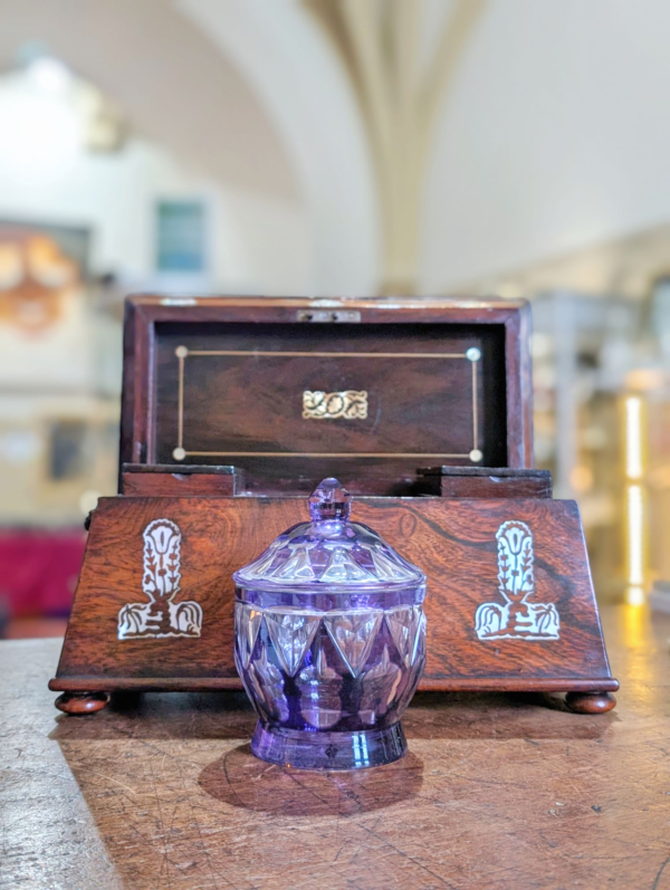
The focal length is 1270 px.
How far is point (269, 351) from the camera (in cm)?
84.6
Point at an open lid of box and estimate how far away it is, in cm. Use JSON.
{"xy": [325, 386], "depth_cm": 84.4}
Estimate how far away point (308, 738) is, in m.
0.612
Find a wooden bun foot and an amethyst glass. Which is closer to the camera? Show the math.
Wooden bun foot: at (82, 702), depth ~ 69.3 cm
Amethyst glass: at (329, 640), depth ~ 60.1 cm
Comparison: 60.1 < 69.3
Closer to the camera: amethyst glass
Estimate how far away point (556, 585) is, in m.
0.715
